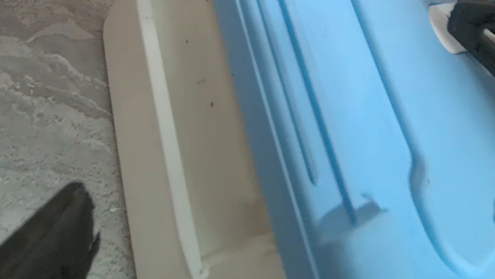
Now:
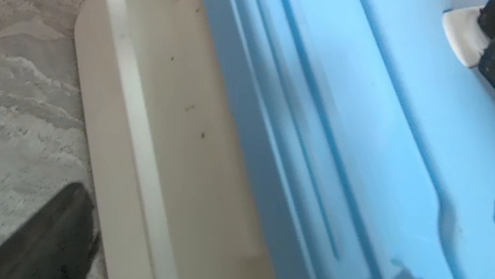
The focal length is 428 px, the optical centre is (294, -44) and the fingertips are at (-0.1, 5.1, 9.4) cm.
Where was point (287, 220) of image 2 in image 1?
[274, 155]
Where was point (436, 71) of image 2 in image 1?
[417, 52]
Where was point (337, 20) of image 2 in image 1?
[323, 9]
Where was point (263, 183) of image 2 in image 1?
[256, 129]
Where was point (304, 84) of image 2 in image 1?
[290, 50]
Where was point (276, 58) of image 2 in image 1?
[267, 28]
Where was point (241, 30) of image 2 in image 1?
[239, 6]
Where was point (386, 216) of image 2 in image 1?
[358, 157]
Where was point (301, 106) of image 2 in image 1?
[287, 66]
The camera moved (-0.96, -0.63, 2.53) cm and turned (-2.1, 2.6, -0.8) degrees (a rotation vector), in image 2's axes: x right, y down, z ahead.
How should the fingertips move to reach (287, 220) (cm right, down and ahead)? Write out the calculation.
Same point in image 1: (274, 155)
Lens distortion: small
Without the rotation = (274, 155) rotated by (2.1, -2.6, 0.8) degrees = (252, 136)
Shift in y = 136 − 220 = -84 px
Pixels from centre = 136 − (-44) = 180 px
Depth = (focal length × move down − pixels from centre × move ahead) / shift = (428 × (-0.63) − 180 × 2.53) / (-84) = (-269.64 − 455.4) / (-84) = -725.04 / (-84) = 8.6 cm
Right of the camera ≈ -0.1 cm
Down from the camera ≈ 5.0 cm
Offset = (right, down, depth) − fingertips = (-0.1, 5.0, 8.6) − (-0.1, 5.1, 9.4) = (0.0, -0.1, -0.8) cm
Between the fingers? yes
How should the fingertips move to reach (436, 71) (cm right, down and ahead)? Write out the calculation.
Same point in image 1: (417, 52)
Lens distortion: small
Without the rotation = (417, 52) rotated by (2.1, -2.6, 0.8) degrees = (394, 36)
Shift in x = 394 − 436 = -42 px
Pixels from centre = 394 − 294 = 100 px
Depth = (focal length × move right − pixels from centre × move ahead) / shift = (428 × (-0.96) − 100 × 2.53) / (-42) = (-410.88 − 253) / (-42) = -663.88 / (-42) = 15.8 cm
Right of the camera ≈ 5.3 cm
Down from the camera ≈ 4.0 cm
Offset = (right, down, depth) − fingertips = (5.3, 4.0, 15.8) − (-0.1, 5.1, 9.4) = (5.4, -1.1, 6.4) cm
Between the fingers? no
